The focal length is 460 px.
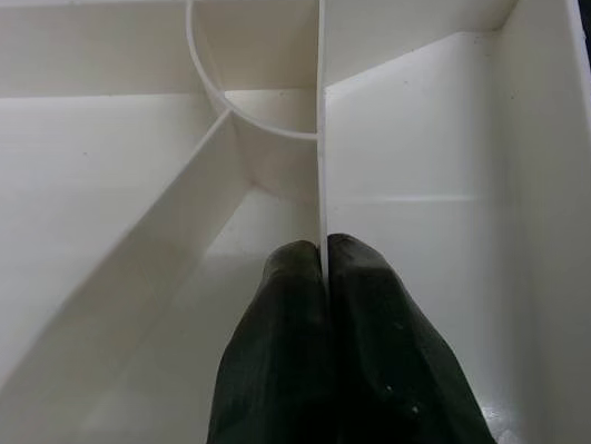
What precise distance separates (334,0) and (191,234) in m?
0.07

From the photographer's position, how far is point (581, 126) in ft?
0.32

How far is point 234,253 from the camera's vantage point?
0.402 ft

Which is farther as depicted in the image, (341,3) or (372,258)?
(341,3)

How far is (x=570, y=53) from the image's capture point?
10.7 cm

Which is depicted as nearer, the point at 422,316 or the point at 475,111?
the point at 422,316

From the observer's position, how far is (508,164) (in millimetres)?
124

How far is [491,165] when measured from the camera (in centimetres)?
12.5

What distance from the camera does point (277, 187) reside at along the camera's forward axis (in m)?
0.12

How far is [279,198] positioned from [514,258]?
62 mm

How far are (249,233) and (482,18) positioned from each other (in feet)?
0.32

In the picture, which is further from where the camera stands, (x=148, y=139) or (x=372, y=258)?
(x=148, y=139)

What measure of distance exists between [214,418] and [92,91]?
12.7 cm

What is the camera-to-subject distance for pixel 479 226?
0.386 ft

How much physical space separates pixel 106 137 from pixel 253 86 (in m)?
0.05

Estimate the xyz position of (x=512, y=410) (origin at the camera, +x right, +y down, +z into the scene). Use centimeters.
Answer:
(4.6, 4.0, 9.8)

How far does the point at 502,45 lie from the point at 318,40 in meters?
0.06

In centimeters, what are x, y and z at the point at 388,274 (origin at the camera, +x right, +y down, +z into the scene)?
(1.5, 0.9, 7.5)

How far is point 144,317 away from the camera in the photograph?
0.11 m

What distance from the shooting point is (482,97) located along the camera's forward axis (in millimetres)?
134

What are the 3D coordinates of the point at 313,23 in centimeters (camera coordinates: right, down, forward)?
(0.5, -5.2, 11.9)
